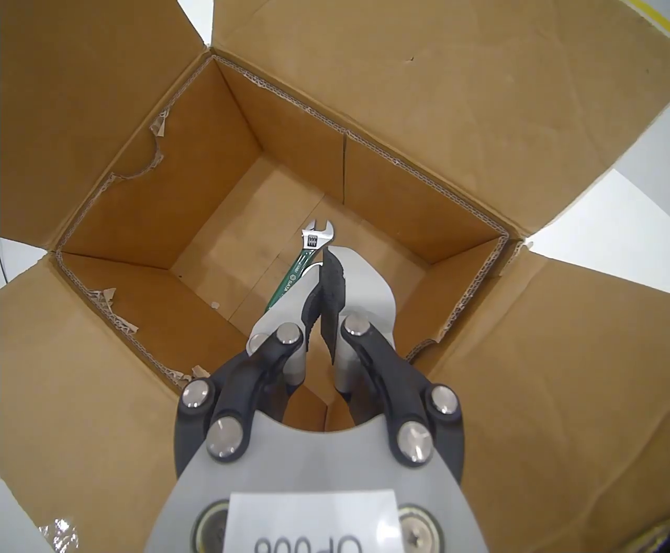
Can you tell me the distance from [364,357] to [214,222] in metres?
0.34

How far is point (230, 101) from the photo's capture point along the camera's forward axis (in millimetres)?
264

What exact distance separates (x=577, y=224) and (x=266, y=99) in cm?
41.6

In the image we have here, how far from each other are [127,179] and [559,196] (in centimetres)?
33.6

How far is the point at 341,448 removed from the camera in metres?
0.06

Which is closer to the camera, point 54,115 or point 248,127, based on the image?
point 54,115

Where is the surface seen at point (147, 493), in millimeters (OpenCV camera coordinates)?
(-105, 135, 143)

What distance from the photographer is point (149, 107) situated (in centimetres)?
20.6

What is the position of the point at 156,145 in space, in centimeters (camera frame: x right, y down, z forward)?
(-15.5, -11.6, 22.9)

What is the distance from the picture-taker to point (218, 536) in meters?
0.04

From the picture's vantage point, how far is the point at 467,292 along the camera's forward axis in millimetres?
167

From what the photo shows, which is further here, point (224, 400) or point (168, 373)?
point (168, 373)

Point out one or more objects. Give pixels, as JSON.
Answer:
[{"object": "green-handled wrench", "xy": [300, 264]}]

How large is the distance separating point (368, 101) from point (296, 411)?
29.1cm

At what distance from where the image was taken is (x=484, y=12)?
0.13m

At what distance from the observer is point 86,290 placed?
195mm

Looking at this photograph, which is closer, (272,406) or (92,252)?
(272,406)

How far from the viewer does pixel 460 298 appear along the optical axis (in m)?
0.17
